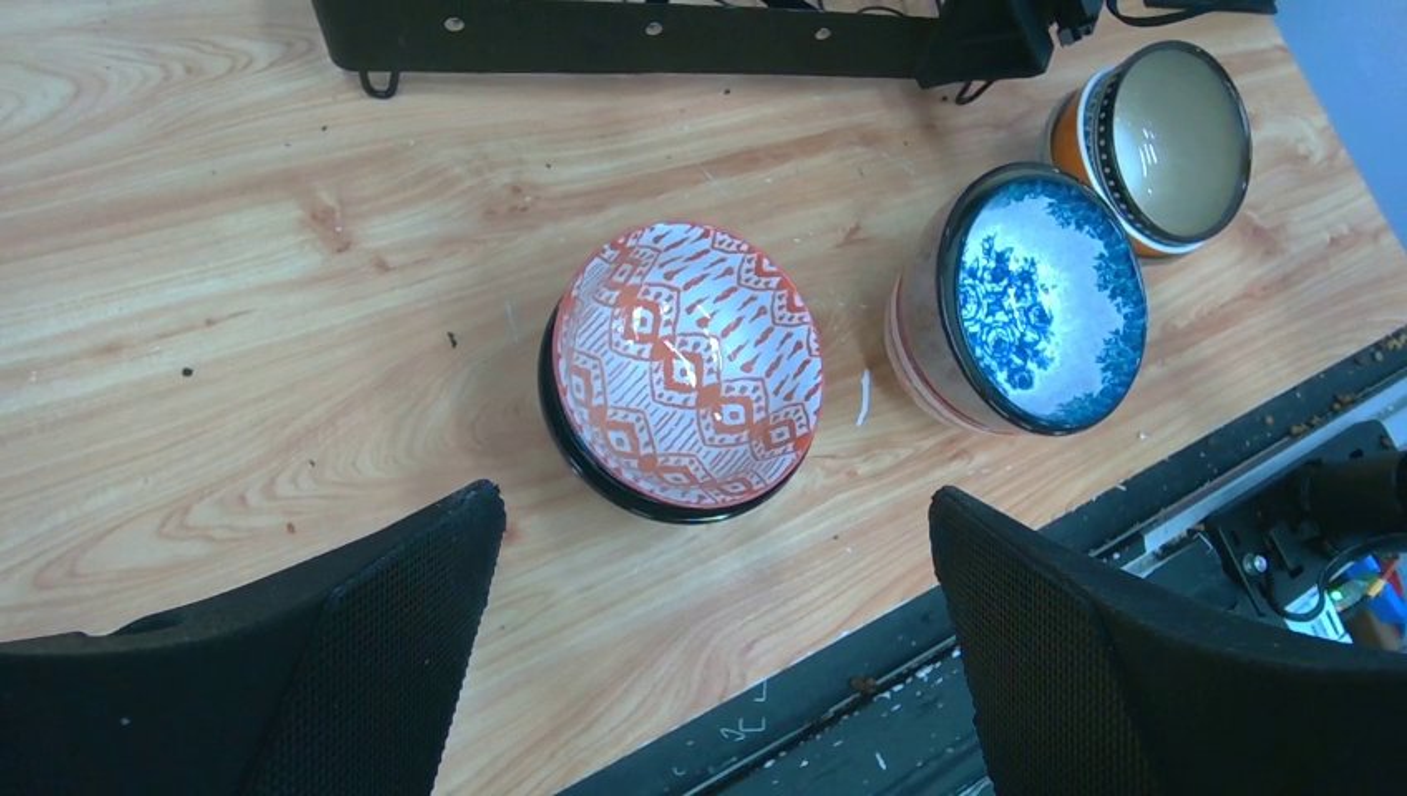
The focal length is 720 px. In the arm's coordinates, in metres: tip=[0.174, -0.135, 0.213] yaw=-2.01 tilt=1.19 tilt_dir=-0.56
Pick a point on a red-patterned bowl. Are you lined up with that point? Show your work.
Red-patterned bowl: at (686, 339)
Going straight down, the gripper lands at: (589, 567)
Offset right in the image ≈ 0.032 m
Offset up in the image ≈ 0.102 m
Image right, in the arm's axes = (cos(yaw), sin(yaw)) = (cos(-2.01), sin(-2.01)) = (-0.425, -0.905)
Image up, in the arm's axes = (-sin(yaw), cos(yaw)) = (0.905, -0.425)
Move = offset right × image right + offset up × image up = 0.032 × (-0.425, -0.905) + 0.102 × (0.905, -0.425) = (0.079, -0.072) m
Goal = tip + move = (0.174, -0.135) + (0.079, -0.072) = (0.253, -0.207) m
Distance to move = √(0.079² + (-0.072)²) = 0.107 m
Lined up (within 0.02 m)? 0.107 ≥ 0.02, so no
